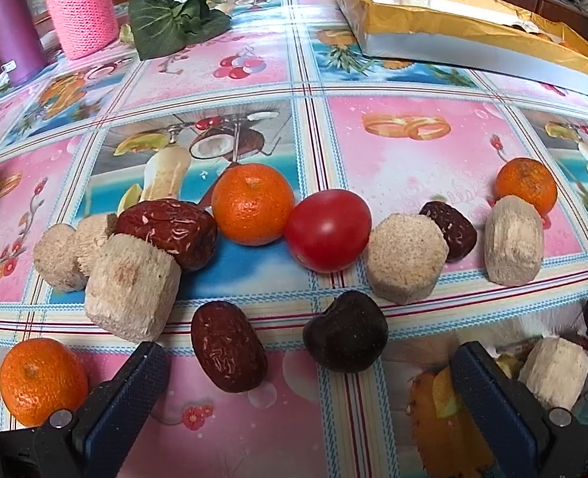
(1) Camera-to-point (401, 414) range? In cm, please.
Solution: 9.7
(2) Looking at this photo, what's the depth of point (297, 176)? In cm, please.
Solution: 16.1
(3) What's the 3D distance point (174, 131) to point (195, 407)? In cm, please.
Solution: 15.3
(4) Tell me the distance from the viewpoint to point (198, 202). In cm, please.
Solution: 15.5
